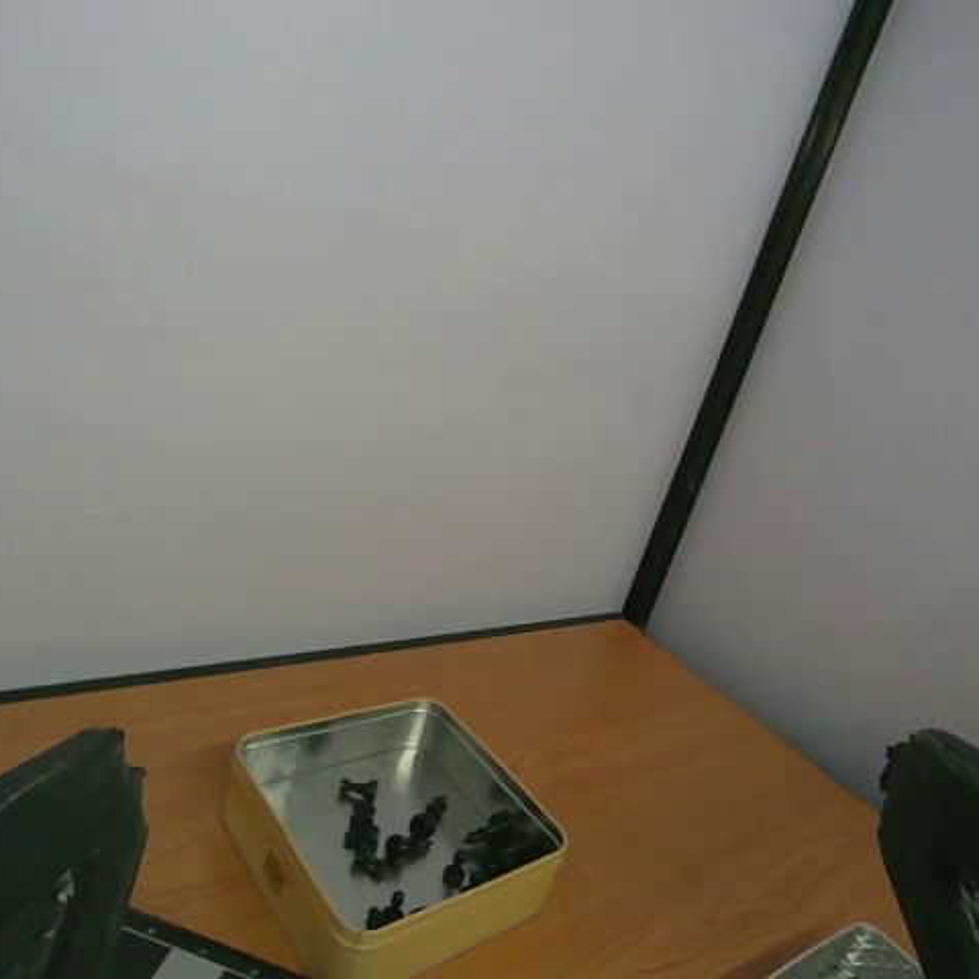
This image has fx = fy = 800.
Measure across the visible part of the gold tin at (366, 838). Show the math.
True size ~ 19.4 cm
Opposite edges: (263, 892), (504, 767)
Size in the image = sqrt((504 - 263)**2 + (892 - 767)**2) = 271 px
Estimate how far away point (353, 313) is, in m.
0.680
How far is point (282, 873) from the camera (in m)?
0.491
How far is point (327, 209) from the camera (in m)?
0.625
